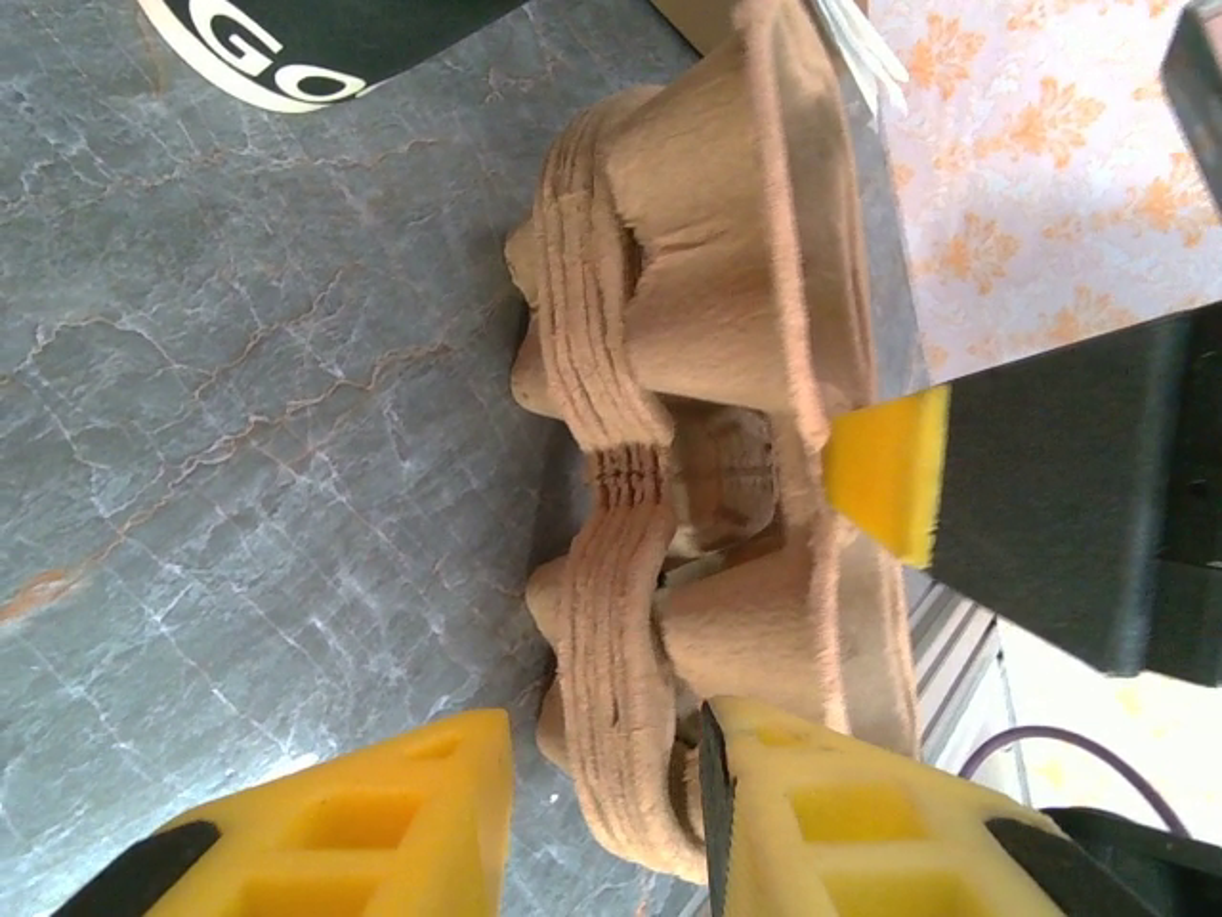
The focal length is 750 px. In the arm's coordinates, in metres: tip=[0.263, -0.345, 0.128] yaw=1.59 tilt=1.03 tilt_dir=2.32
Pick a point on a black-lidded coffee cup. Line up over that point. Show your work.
Black-lidded coffee cup: pixel (287, 56)
Where the gripper would land: (220, 675)
Offset right in the image ≈ -0.007 m (measured parallel to the ground, though from here the point appears right of the landing spot)
Offset up in the image ≈ 0.134 m
Image right, in the arm's axes = (cos(yaw), sin(yaw)) = (cos(1.59), sin(1.59)) = (-0.019, 1.000)
Image up, in the arm's axes = (-sin(yaw), cos(yaw)) = (-1.000, -0.019)
Move = offset right · image right + offset up · image up = -0.007 · (-0.019, 1.000) + 0.134 · (-1.000, -0.019) = (-0.134, -0.010) m
Target = tip + move = (0.263, -0.345) + (-0.134, -0.010) = (0.129, -0.355) m
Length of the move = √((-0.134)² + (-0.010)²) = 0.134 m
Lined up to begin with (within 0.02 m)? 0.134 ≥ 0.02, so no
